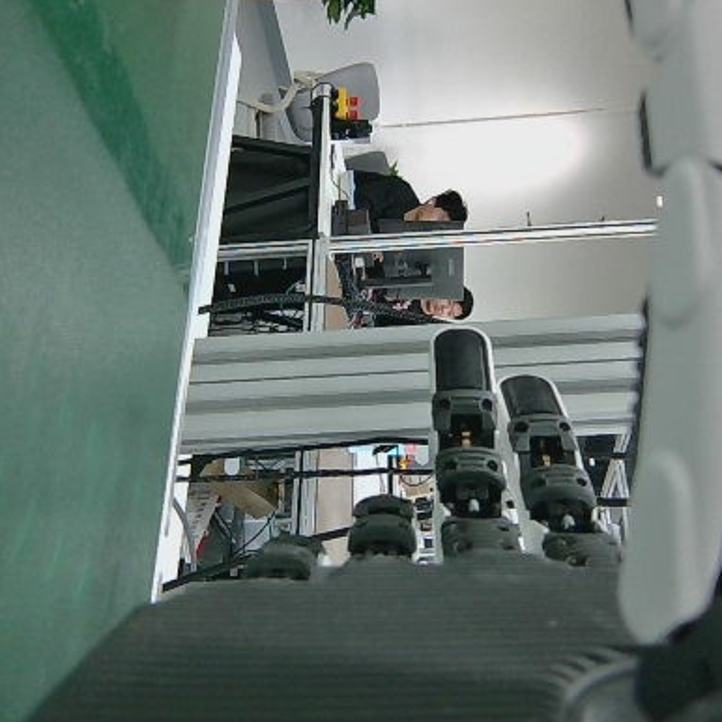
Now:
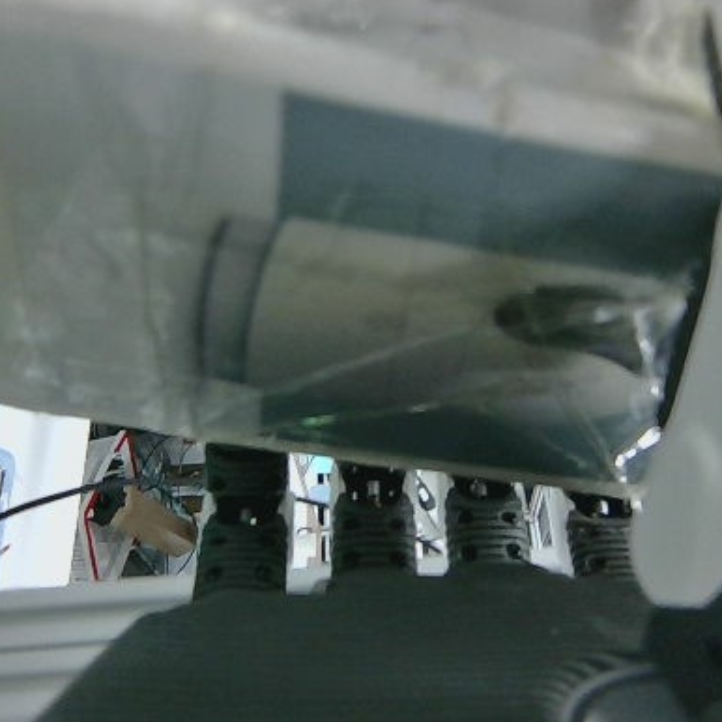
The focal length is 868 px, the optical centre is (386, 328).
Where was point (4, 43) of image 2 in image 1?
out of view
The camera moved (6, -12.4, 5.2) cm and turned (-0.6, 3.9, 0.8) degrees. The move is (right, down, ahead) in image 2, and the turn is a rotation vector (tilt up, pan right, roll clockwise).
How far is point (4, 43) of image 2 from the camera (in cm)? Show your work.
In image 1: out of view, so can't triangulate
Estimated depth ≈ 8.0 cm
